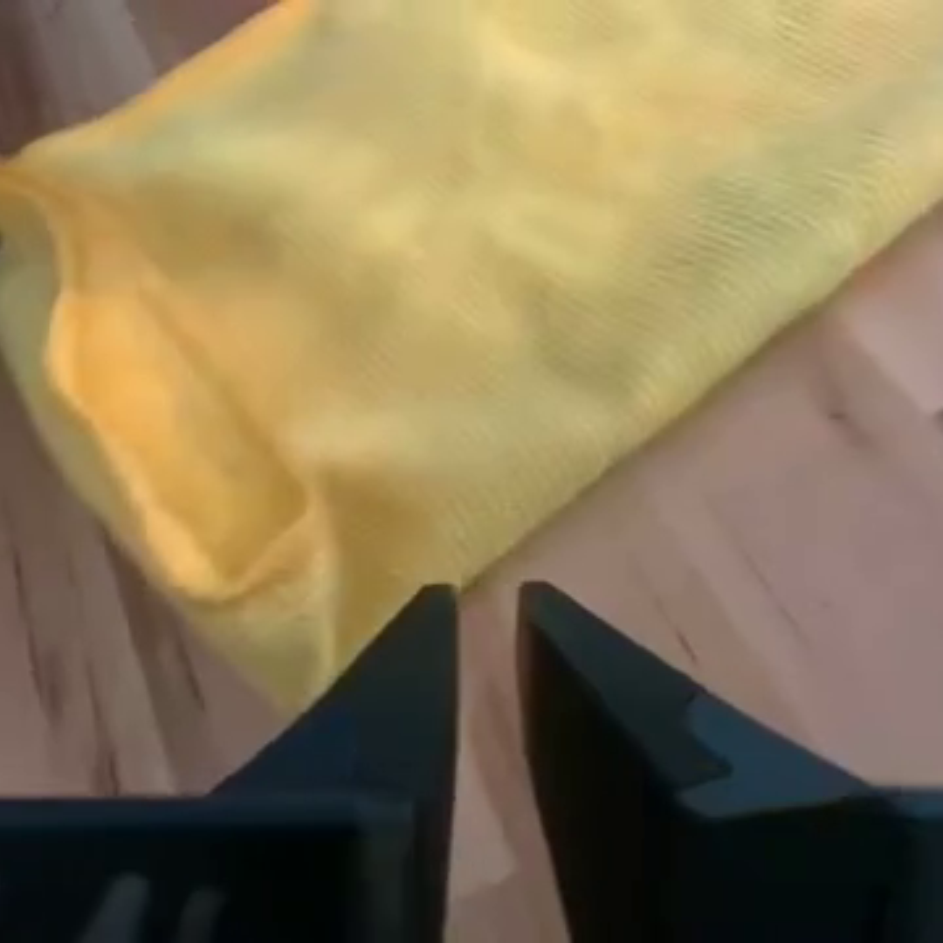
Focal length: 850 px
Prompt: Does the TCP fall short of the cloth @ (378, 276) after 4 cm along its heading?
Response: yes

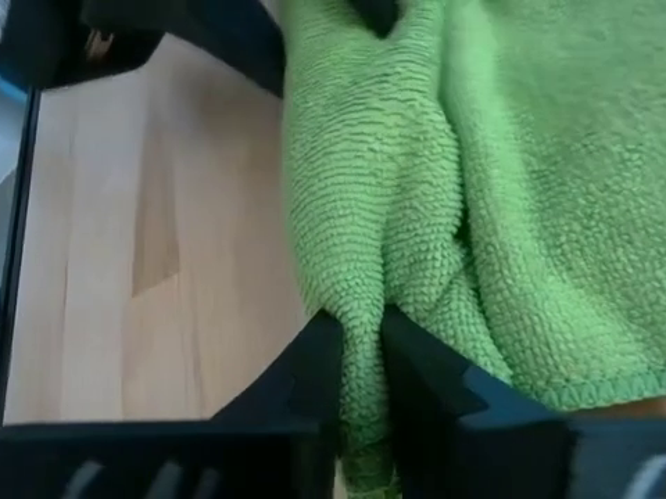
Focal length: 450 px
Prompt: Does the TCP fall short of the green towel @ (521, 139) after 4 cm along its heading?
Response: no

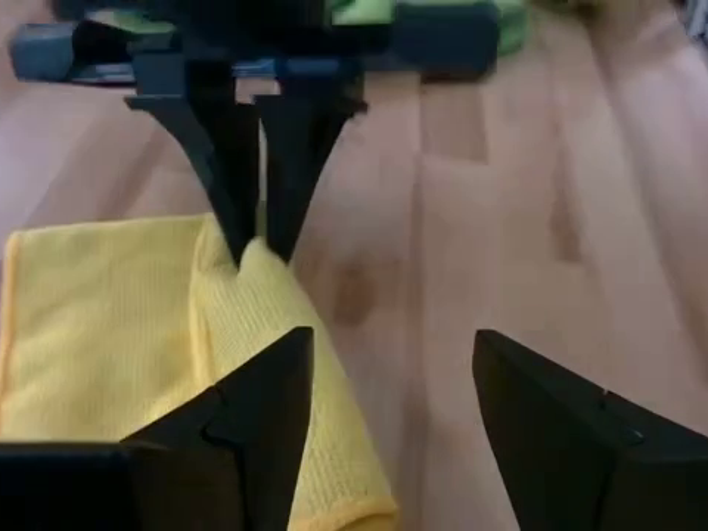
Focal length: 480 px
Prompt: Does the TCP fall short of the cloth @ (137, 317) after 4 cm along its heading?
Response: yes

